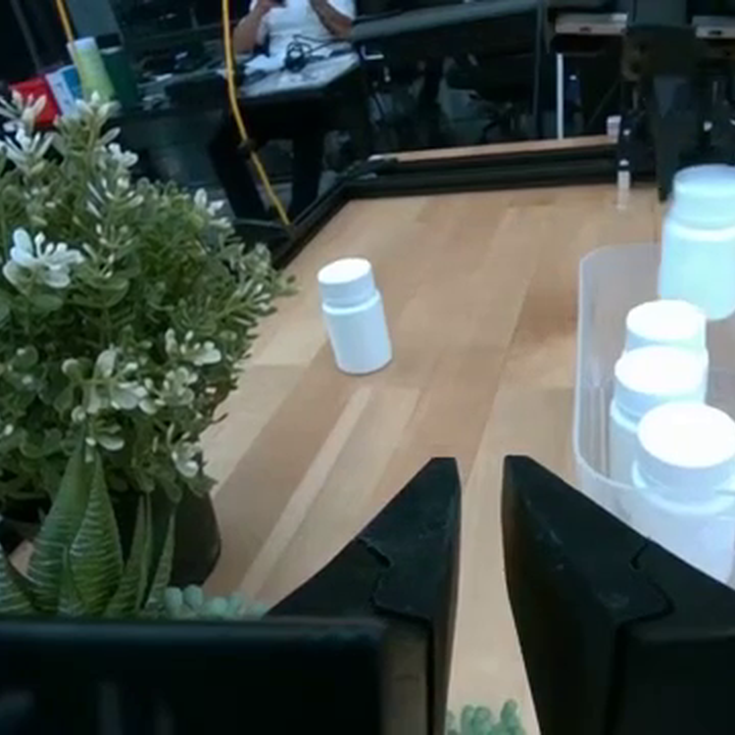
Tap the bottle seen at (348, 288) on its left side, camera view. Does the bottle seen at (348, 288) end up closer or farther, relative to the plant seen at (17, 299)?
farther
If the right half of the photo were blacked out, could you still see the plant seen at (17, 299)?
yes
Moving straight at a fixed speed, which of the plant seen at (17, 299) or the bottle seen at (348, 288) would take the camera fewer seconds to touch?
the plant
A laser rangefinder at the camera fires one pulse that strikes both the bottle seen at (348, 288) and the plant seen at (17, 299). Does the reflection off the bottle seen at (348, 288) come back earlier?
no
